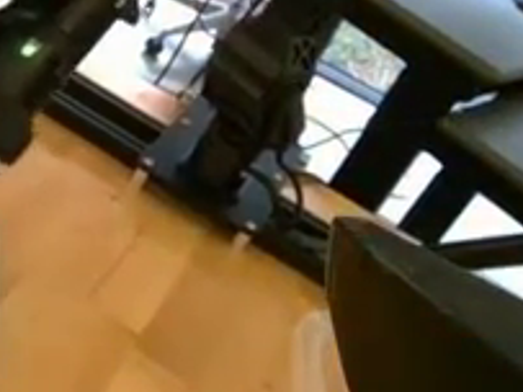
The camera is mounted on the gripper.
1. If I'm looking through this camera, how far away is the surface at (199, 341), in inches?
27.2
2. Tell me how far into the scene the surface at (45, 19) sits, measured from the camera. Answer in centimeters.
44.9
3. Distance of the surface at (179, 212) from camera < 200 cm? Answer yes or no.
Yes
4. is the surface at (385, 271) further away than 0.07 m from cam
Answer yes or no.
Yes
